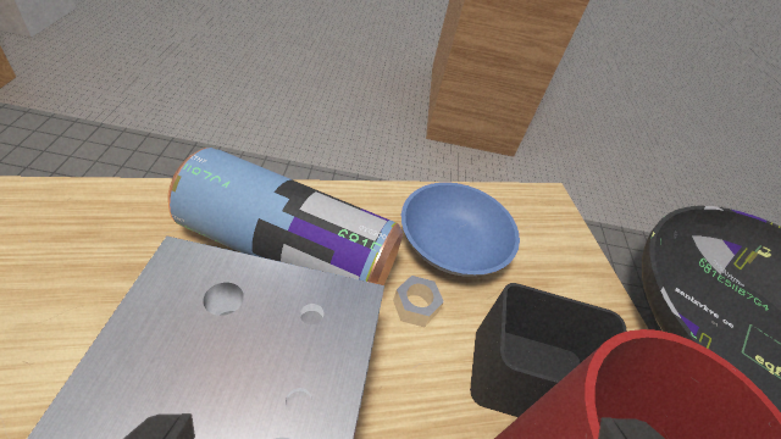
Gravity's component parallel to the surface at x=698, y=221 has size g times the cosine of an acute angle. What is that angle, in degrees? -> about 21°
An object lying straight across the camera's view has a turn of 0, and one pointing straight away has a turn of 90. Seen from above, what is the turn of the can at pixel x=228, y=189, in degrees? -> about 22°
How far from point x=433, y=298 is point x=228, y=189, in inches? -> about 5 in
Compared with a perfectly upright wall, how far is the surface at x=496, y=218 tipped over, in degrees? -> about 33°
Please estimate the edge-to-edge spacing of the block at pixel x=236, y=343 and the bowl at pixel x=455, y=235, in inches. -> about 2 in
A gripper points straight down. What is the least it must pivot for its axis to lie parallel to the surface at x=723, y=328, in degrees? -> about 90°
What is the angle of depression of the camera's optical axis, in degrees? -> about 47°
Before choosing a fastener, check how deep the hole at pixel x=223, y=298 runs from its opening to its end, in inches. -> about 1 in
